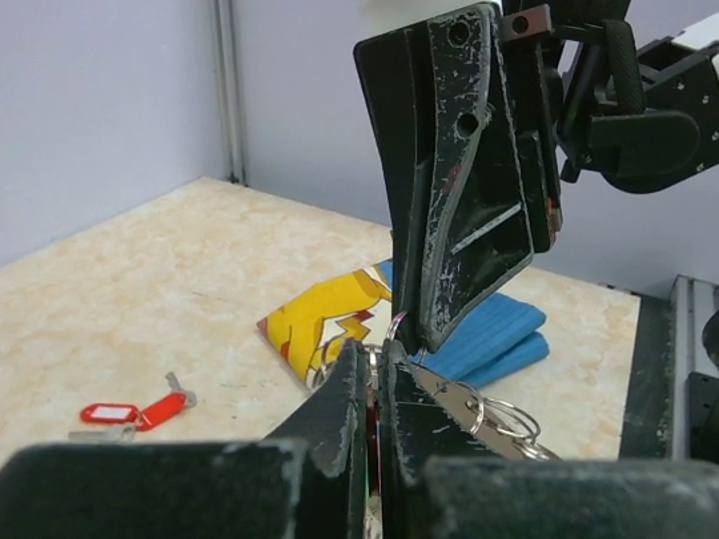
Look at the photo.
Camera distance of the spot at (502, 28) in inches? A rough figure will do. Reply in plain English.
From the look of it, the spot at (502, 28) is 8 inches from the camera.
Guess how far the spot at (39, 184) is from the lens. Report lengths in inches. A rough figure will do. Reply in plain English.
Along the camera's viewing axis, the spot at (39, 184) is 26 inches out.
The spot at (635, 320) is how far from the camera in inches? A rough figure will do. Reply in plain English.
Measured from the camera, the spot at (635, 320) is 23 inches away.
